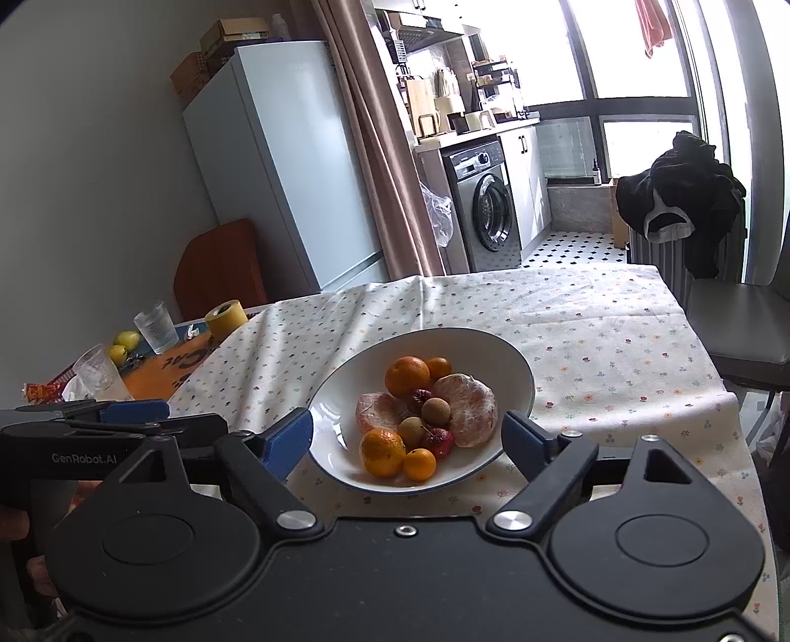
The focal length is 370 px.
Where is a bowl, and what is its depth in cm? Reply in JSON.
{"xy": [475, 353], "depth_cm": 36.0}
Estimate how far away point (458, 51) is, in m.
2.266
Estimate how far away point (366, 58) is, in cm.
109.5
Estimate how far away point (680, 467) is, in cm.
6.5
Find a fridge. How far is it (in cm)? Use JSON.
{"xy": [267, 126], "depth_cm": 93.3}
